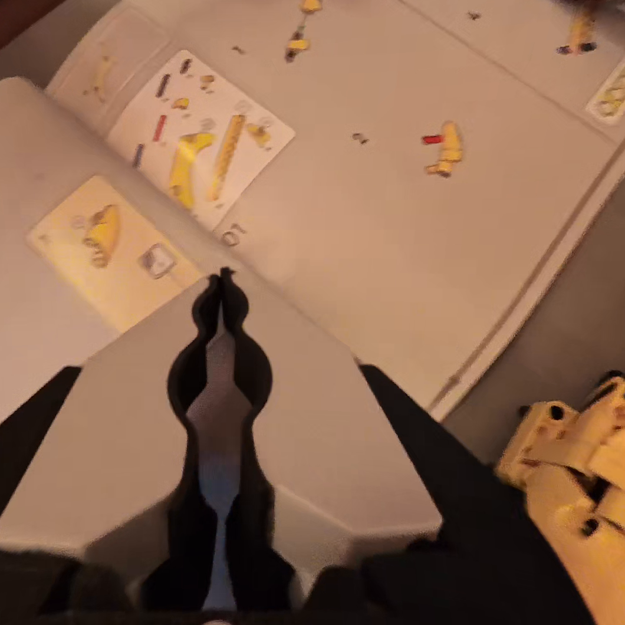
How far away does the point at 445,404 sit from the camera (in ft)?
0.560

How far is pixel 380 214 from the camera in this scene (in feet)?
0.596

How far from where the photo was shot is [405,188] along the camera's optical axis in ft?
0.614

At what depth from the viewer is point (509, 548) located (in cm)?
6.9

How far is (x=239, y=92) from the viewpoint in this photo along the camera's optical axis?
7.09 inches

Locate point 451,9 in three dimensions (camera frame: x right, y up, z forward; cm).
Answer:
(5.5, 12.7, 21.6)

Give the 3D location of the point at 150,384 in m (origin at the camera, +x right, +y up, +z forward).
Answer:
(-0.031, -0.014, 0.086)

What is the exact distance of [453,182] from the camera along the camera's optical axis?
0.193m

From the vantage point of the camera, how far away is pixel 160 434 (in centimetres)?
7.6

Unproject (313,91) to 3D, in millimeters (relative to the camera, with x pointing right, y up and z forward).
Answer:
(-1, 86, 190)

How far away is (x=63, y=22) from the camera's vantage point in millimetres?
187

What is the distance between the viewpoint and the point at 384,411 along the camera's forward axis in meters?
0.089
